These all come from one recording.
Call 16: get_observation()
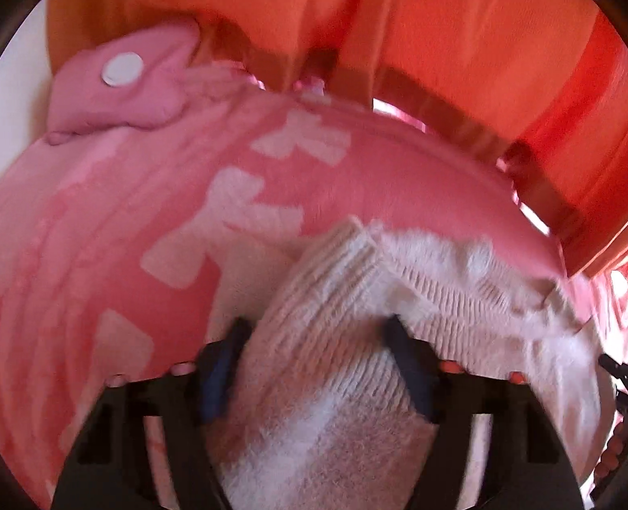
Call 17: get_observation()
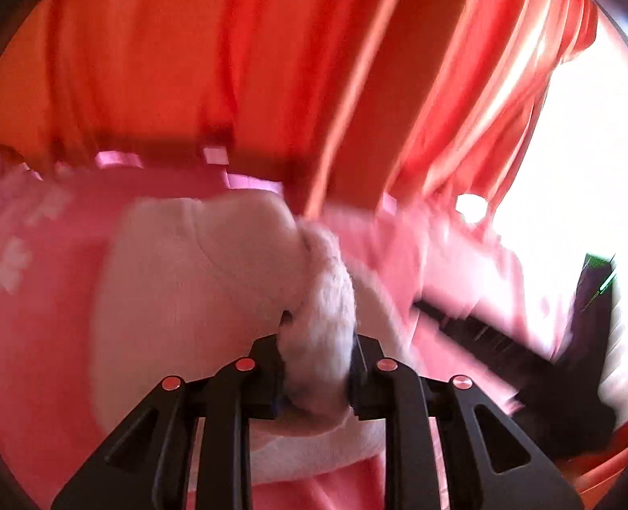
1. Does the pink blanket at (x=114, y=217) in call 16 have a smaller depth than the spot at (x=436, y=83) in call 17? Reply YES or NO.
YES
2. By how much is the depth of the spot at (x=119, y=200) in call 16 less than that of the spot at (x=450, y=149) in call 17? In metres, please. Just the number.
0.314
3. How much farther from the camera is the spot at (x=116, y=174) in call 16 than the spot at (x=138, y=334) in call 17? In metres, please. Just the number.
0.027
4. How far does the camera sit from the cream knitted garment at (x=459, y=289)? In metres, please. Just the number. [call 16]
0.164
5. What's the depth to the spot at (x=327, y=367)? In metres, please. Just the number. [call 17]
0.078
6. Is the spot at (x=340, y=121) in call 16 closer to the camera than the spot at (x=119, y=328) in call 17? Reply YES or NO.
NO
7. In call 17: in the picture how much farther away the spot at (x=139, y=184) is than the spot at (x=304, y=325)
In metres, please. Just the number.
0.241
